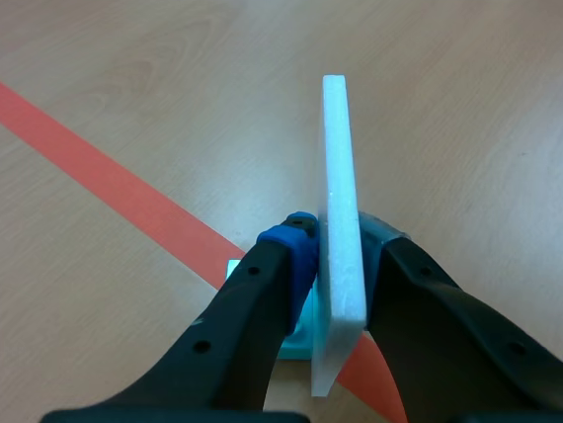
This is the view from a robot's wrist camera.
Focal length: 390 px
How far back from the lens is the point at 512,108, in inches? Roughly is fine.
7in, roughly.
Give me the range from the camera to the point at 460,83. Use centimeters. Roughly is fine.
It's 20cm away.
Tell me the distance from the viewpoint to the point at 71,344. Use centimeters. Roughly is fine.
About 15cm from the camera.
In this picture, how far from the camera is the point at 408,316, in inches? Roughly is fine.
About 3in from the camera.
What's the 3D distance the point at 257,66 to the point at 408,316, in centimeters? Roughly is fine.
About 18cm, straight-line.
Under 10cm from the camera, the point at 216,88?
Nope.
